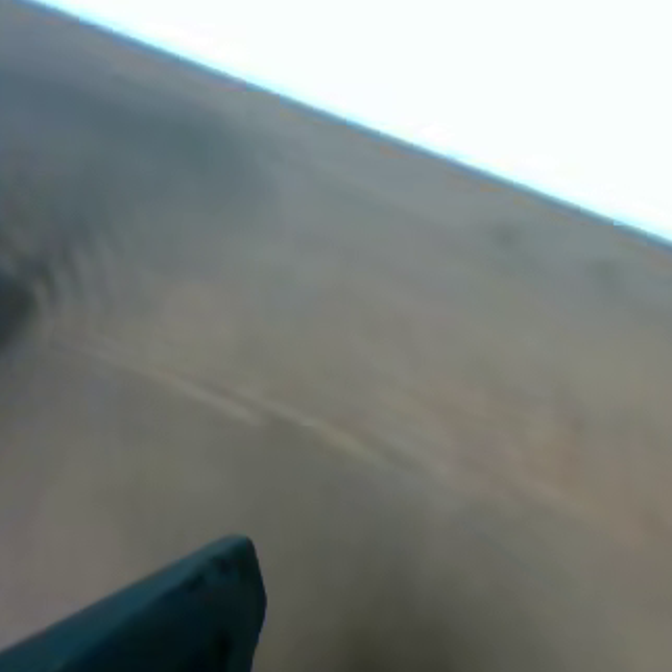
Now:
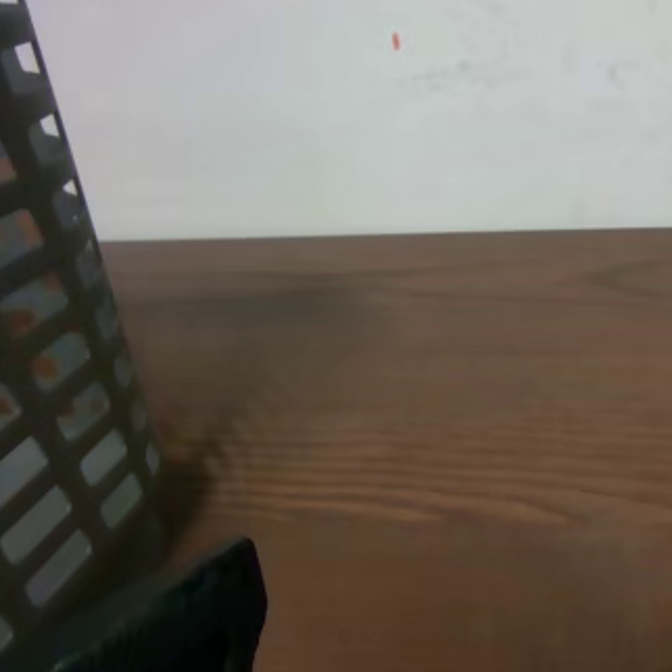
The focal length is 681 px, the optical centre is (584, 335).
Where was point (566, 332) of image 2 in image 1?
[445, 277]
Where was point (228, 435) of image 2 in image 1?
[66, 265]
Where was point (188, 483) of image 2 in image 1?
[9, 300]
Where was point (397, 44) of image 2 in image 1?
out of view
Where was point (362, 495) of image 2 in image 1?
[193, 376]
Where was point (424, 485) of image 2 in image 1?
[259, 385]
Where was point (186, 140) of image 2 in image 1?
out of view
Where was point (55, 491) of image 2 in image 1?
out of view
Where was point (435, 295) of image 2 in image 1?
[330, 189]
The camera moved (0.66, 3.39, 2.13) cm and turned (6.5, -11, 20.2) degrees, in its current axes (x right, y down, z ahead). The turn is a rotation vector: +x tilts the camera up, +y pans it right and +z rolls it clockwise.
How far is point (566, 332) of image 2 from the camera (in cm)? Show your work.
In image 1: (445, 277)
Lens distortion: small
With the camera's turn undone = (445, 277) rotated by (-6.5, 11, -20.2) degrees = (577, 381)
Shift in y = 381 − 332 = 49 px
Pixels from centre = 381 − 335 = 46 px
Depth = (focal length × move down − pixels from centre × move ahead) ÷ shift = (681 × 3.39 − 46 × 2.13) ÷ 49 = (2308.59 − 97.98) ÷ 49 = 2210.61 ÷ 49 = 45.1 cm
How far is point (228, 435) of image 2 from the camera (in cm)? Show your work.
In image 1: (66, 265)
Lens distortion: too large to triangulate
Depth by eye ≈ 38.0 cm
